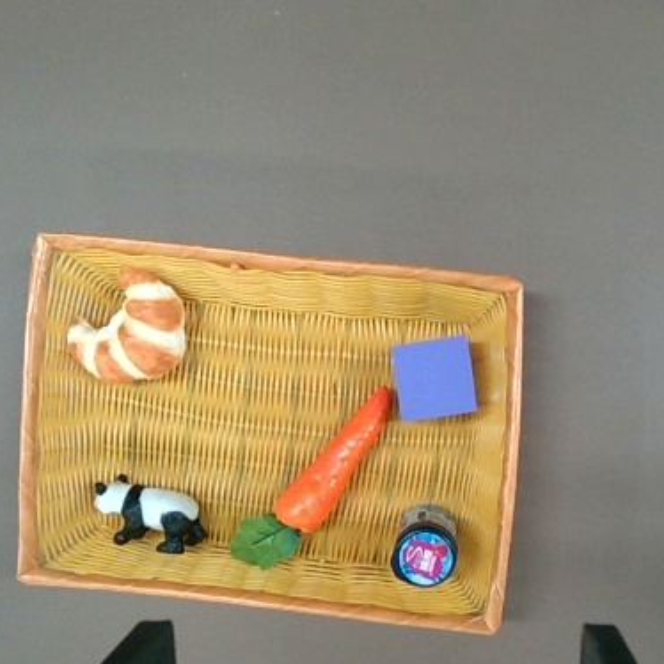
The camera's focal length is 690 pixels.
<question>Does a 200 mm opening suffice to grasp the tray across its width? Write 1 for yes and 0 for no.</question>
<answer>0</answer>
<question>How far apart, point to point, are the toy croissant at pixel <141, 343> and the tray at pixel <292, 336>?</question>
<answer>It's about 123 mm.</answer>
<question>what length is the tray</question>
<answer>Around 398 mm, longest side.</answer>
